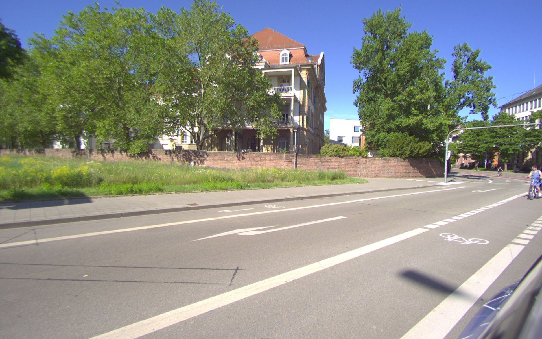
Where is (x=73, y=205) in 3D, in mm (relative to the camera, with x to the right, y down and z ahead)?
(-5890, 1149, 8521)

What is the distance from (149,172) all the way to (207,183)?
11.2 ft

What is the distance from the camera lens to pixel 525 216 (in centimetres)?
899

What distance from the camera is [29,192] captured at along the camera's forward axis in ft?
30.4

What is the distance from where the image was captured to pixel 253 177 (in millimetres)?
17024

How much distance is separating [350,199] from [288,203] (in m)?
3.27

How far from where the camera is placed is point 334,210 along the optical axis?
31.4 ft

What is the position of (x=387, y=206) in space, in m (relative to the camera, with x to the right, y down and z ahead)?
(4.62, 1.47, 10.79)

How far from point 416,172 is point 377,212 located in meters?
27.8

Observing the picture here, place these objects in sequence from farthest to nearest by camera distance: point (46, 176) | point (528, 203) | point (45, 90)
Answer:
point (45, 90) → point (528, 203) → point (46, 176)

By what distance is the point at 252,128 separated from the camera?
44247mm

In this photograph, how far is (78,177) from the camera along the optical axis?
1159 cm

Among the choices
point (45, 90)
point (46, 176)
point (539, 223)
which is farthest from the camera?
point (45, 90)

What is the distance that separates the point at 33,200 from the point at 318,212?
30.1 feet

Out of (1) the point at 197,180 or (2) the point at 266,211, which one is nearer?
(2) the point at 266,211

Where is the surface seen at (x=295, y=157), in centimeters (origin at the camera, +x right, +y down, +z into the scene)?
(300, -88, 2973)

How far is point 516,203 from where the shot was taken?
12.0 meters

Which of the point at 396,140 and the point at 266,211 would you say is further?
the point at 396,140

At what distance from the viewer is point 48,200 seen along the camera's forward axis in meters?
9.21

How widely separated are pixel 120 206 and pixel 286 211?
17.1 ft

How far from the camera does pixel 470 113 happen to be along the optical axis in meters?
31.6

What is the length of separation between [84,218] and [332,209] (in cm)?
746
